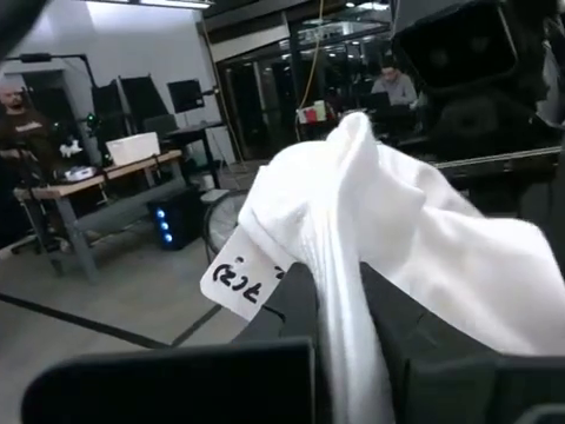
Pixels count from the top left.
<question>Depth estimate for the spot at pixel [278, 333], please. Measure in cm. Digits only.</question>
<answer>6.5</answer>
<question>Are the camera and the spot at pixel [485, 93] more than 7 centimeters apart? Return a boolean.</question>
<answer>True</answer>
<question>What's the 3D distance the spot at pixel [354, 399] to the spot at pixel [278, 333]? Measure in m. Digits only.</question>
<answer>0.019</answer>
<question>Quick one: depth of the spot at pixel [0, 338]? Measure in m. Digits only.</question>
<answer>2.689</answer>
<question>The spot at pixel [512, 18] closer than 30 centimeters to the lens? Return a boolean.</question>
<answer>True</answer>
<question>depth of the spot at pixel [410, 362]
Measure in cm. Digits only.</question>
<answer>5.6</answer>
